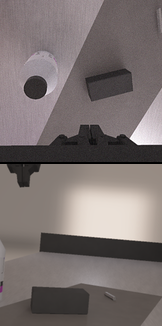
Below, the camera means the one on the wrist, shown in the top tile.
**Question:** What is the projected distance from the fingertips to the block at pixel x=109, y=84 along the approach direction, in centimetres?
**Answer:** 19.0 cm.

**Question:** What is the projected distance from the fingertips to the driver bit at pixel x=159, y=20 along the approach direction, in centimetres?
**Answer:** 19.8 cm.

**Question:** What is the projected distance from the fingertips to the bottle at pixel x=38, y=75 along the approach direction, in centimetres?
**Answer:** 7.9 cm.

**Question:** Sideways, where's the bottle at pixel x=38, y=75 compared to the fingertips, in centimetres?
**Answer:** Best guess: 6.7 cm to the left.

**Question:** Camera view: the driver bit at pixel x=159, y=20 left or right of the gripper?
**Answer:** Right for the driver bit at pixel x=159, y=20.

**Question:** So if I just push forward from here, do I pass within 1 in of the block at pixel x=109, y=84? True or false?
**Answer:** False

